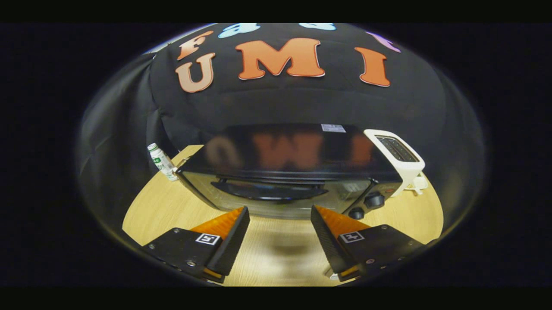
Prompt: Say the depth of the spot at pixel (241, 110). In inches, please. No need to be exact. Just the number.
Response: 26

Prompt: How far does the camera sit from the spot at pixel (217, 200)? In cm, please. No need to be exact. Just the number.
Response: 28

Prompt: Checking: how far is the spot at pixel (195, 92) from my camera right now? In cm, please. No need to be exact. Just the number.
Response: 61

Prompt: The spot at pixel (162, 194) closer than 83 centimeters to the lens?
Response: yes

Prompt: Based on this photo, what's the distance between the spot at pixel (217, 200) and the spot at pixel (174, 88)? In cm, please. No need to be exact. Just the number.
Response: 88

